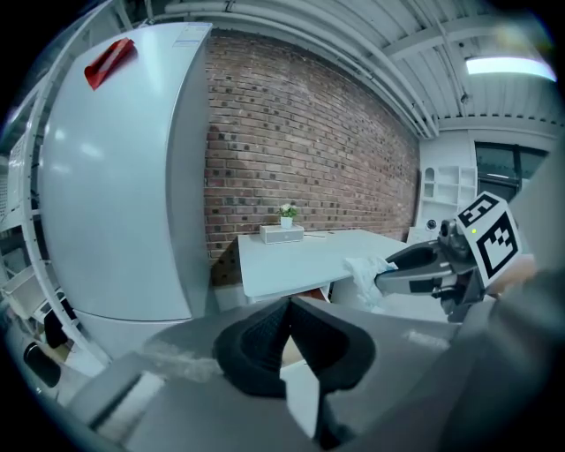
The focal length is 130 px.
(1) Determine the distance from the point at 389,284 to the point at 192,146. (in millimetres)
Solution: 607 mm.
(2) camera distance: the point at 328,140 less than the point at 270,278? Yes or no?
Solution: No.
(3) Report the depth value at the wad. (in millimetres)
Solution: 161 mm.
